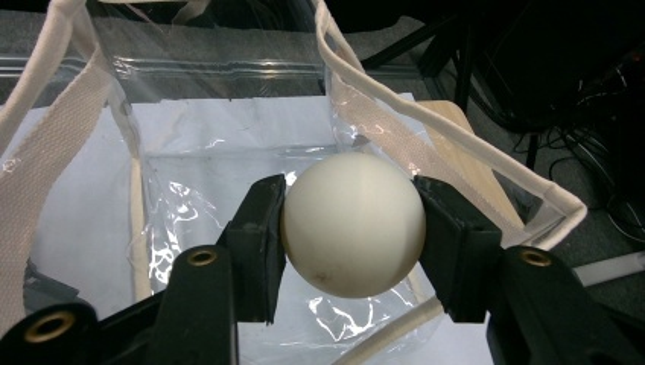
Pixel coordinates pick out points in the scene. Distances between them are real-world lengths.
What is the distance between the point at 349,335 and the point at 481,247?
9.99 inches

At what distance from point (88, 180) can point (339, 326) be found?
260 millimetres

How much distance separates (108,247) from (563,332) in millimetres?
314

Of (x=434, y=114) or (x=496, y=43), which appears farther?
(x=496, y=43)

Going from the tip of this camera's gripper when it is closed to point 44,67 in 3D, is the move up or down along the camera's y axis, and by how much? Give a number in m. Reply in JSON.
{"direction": "up", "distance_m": 0.050}

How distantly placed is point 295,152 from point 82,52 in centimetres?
22.8

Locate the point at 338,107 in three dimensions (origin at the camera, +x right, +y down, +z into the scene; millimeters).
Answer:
(12, -54, 239)

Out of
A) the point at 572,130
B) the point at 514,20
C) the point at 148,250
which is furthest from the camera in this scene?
the point at 572,130

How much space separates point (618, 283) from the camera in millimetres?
1165

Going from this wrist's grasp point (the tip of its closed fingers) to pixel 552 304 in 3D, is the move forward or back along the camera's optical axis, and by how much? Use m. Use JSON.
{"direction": "back", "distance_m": 0.059}

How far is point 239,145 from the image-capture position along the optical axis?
1.151ft

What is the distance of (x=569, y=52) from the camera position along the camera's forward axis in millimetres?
1114

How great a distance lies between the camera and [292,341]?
0.912 ft

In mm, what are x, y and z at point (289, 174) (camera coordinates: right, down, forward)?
(-34, -8, 352)

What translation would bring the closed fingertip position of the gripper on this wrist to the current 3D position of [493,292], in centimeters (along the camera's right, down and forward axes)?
(2.8, 1.7, -4.2)

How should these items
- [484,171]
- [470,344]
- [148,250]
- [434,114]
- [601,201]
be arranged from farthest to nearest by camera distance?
[601,201] > [484,171] > [470,344] > [148,250] > [434,114]

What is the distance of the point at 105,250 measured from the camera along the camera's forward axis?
273mm

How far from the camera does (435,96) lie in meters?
1.365

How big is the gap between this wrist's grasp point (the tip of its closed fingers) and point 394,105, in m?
0.089

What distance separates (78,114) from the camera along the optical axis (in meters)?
0.161

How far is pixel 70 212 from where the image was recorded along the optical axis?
28.0cm

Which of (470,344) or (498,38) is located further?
(498,38)

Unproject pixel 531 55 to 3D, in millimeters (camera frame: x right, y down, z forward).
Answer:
(773, -467, 1208)

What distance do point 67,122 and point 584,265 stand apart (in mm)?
1466

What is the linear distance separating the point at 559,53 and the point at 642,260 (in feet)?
2.653

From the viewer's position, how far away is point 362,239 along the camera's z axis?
3.01 inches

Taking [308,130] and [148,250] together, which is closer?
[148,250]
